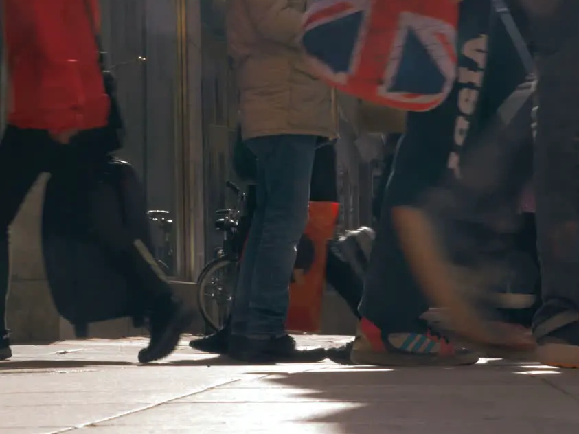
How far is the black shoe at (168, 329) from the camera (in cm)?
509.8
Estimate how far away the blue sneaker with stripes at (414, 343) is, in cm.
412.1
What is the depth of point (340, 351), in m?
4.922
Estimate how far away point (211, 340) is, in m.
5.578
